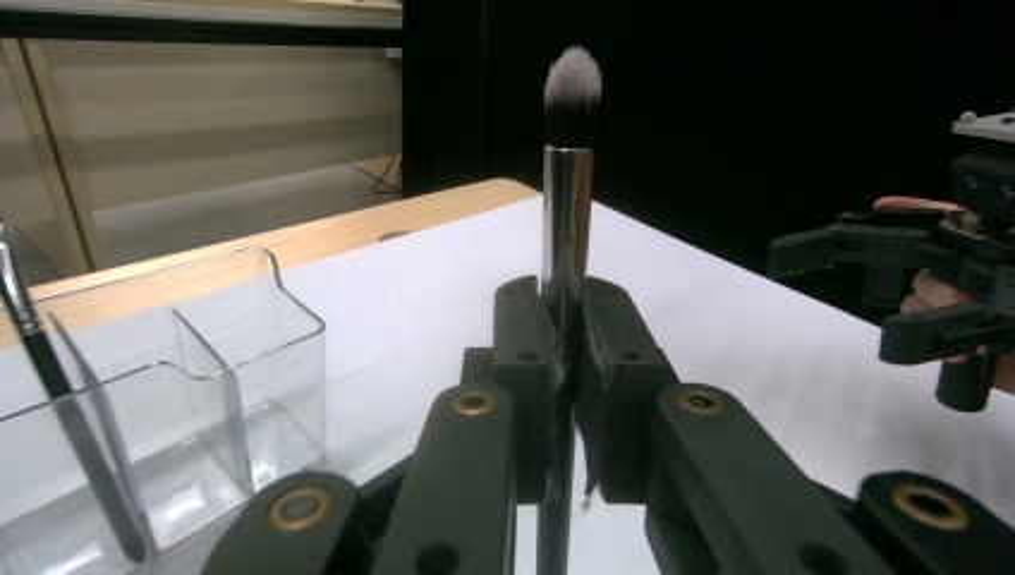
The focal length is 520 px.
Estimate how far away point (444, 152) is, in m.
1.516
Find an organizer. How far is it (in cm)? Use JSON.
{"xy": [187, 343], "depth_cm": 23.1}
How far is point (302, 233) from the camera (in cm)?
51.7
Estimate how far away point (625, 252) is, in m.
0.551
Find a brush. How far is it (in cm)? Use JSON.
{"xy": [573, 89], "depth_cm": 8.2}
